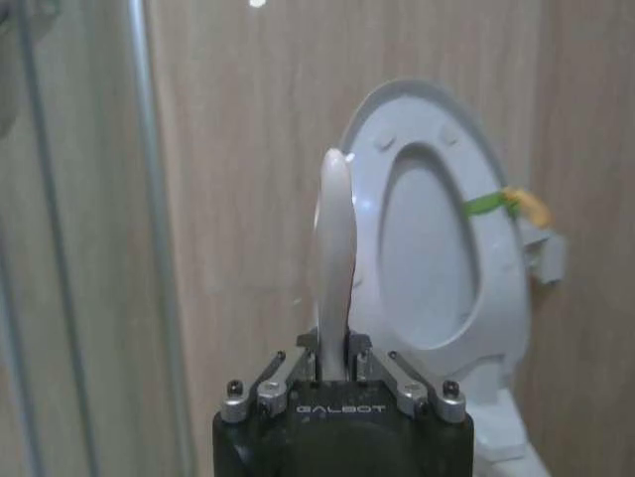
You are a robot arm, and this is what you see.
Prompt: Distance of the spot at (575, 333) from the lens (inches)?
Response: 34.0 in

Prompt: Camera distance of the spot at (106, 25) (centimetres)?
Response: 77.4 cm

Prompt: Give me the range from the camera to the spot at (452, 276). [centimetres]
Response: 65.9 cm

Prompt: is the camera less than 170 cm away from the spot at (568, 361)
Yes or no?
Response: Yes

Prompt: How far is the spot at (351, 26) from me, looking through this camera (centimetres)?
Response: 85.2 cm

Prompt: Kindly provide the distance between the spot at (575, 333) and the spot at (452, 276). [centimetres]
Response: 48.4 cm

